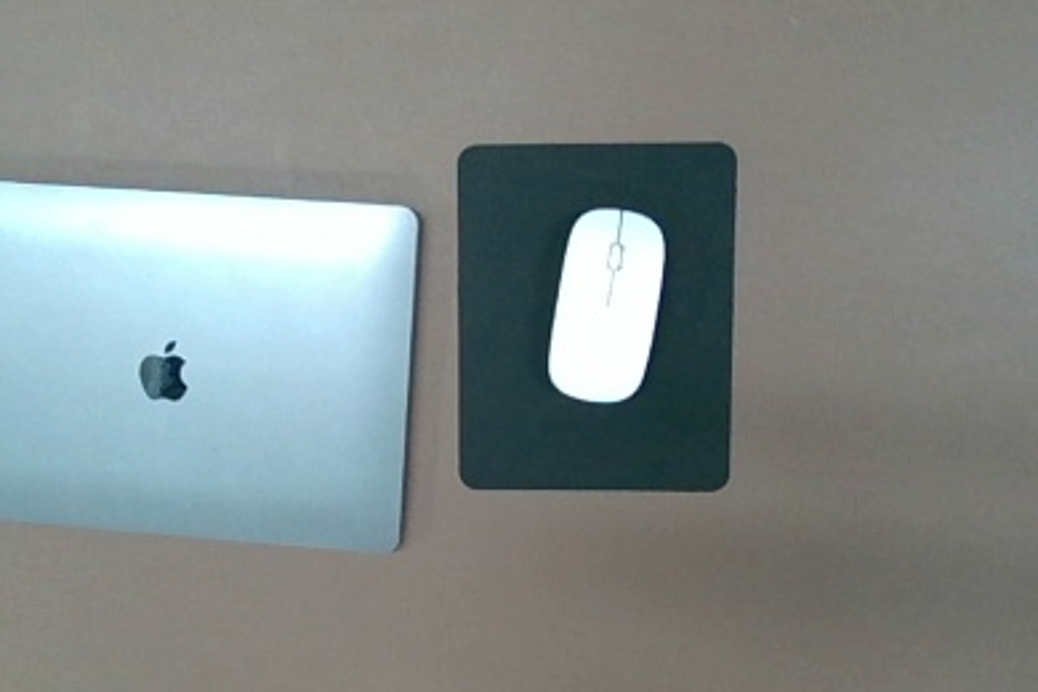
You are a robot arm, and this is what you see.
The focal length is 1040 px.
the white mouse located at x=613, y=256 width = 6 centimeters
object length the white mouse located at x=613, y=256 = 11 centimeters
